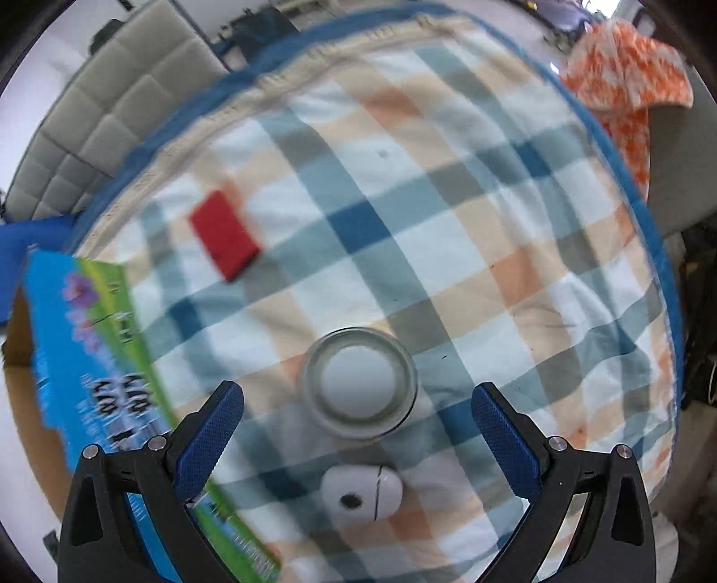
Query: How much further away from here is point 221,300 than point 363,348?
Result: About 2.9 cm
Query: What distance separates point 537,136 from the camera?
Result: About 15.5 cm
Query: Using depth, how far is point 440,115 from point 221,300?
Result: About 21.7 cm
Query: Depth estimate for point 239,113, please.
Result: About 19.1 cm
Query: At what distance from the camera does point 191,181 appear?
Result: About 19.7 cm
